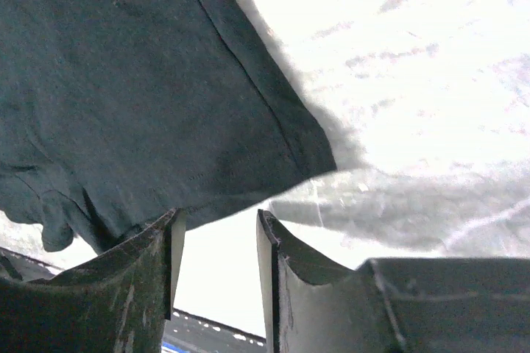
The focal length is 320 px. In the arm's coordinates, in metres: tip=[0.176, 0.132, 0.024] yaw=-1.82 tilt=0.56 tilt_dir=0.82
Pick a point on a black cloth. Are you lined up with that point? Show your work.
Black cloth: at (115, 109)
Going straight down, the gripper lands at: (234, 200)
Offset right in the image ~ -0.065 m
Offset up in the image ~ 0.036 m
Image right, in the arm's axes = (cos(yaw), sin(yaw)) = (cos(-1.82), sin(-1.82)) = (-0.247, -0.969)
Image up, in the arm's axes = (-sin(yaw), cos(yaw)) = (0.969, -0.247)
Move = offset right * image right + offset up * image up = -0.065 * (-0.247, -0.969) + 0.036 * (0.969, -0.247) = (0.051, 0.054) m
Target = tip + move = (0.176, 0.132) + (0.051, 0.054) = (0.227, 0.186) m
Distance to move = sqrt(0.051**2 + 0.054**2) = 0.074 m
Lined up (within 0.02 m)? 0.074 >= 0.02, so no
